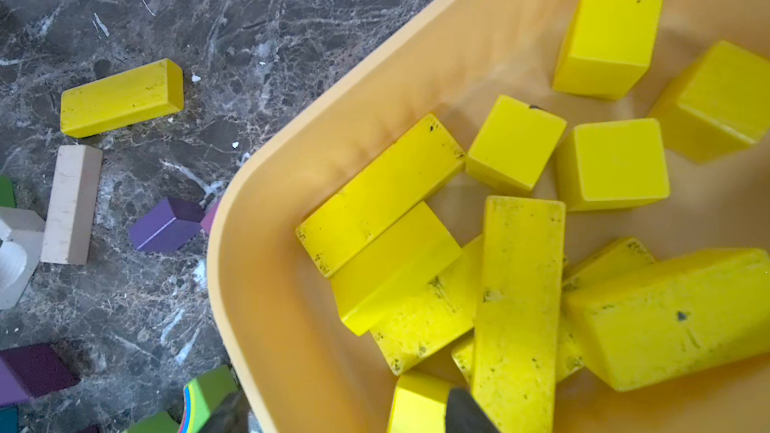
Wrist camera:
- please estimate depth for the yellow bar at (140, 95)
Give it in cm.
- Close to 24.3 cm.
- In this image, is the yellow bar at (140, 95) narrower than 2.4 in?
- Yes.
